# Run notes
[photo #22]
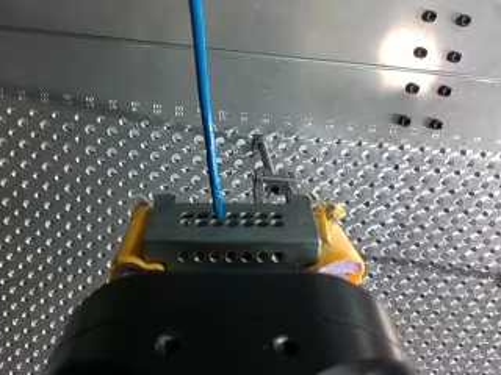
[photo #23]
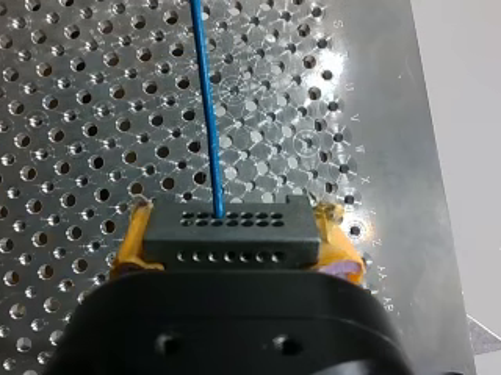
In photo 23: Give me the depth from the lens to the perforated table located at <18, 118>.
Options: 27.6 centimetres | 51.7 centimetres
27.6 centimetres

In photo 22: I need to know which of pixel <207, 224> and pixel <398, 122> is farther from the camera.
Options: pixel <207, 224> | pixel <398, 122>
pixel <398, 122>

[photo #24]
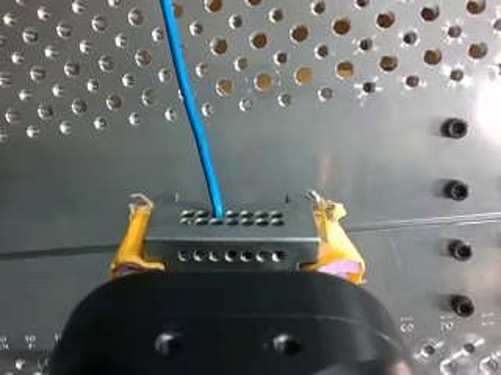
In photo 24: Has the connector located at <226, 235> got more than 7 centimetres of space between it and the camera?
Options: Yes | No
Yes

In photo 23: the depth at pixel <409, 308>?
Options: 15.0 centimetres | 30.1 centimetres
30.1 centimetres

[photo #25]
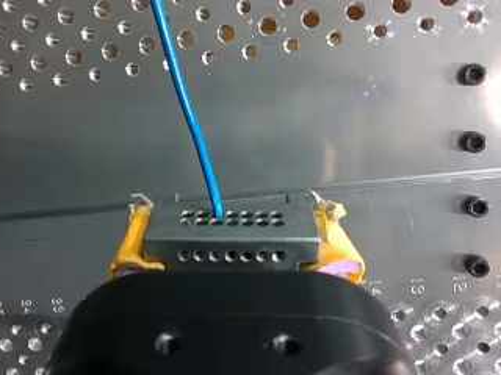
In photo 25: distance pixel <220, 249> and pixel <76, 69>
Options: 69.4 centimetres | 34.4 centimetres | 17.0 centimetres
17.0 centimetres

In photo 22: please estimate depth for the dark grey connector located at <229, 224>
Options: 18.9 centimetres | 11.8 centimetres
11.8 centimetres

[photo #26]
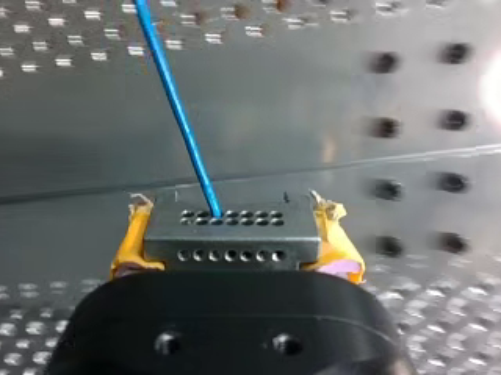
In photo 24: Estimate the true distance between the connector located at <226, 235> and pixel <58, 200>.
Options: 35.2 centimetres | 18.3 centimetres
18.3 centimetres

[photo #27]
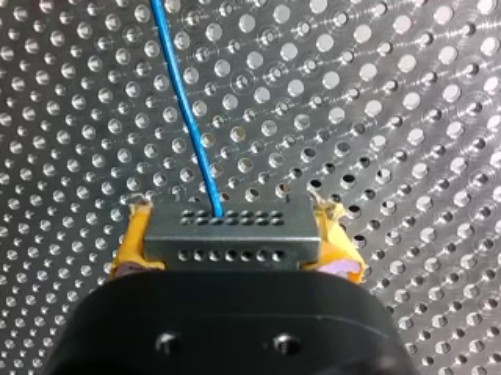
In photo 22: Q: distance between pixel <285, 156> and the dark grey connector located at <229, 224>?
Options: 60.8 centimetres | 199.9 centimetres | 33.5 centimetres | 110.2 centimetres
33.5 centimetres

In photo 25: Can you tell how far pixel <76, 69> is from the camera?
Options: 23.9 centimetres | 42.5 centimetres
23.9 centimetres

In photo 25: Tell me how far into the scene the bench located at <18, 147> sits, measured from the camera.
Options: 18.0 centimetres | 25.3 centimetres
25.3 centimetres

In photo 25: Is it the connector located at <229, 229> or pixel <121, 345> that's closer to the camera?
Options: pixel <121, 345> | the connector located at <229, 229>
pixel <121, 345>

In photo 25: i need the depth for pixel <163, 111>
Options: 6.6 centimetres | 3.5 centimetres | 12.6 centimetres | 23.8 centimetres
23.8 centimetres

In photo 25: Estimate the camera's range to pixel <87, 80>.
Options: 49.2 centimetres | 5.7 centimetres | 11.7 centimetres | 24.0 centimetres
24.0 centimetres

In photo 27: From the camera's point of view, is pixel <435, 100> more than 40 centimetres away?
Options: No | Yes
No

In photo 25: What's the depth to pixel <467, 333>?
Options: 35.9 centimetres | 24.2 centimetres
24.2 centimetres

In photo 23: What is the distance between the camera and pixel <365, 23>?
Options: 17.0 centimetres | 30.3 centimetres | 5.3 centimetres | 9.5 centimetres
30.3 centimetres

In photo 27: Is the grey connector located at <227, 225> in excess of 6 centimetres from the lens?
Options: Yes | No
Yes

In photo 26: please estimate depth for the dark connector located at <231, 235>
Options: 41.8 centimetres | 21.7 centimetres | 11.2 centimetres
11.2 centimetres

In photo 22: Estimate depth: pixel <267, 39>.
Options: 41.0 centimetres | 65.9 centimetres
41.0 centimetres

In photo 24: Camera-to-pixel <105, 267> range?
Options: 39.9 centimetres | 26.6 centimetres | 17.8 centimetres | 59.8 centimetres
26.6 centimetres

